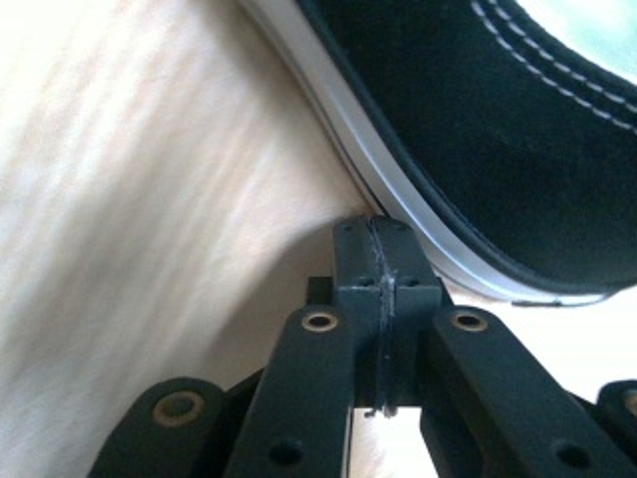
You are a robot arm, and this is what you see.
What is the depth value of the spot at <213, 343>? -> Its depth is about 105 mm.
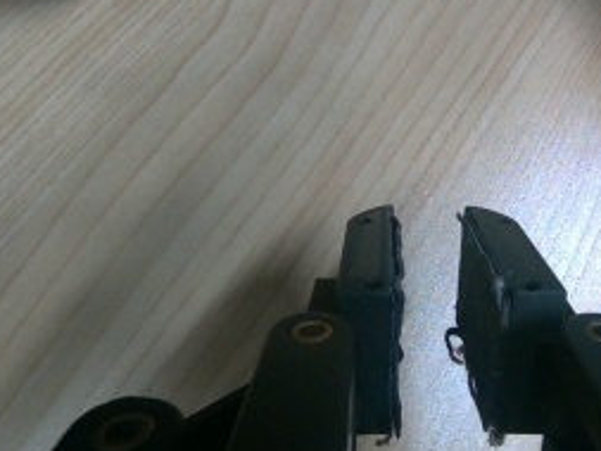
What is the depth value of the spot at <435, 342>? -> Its depth is about 129 mm.
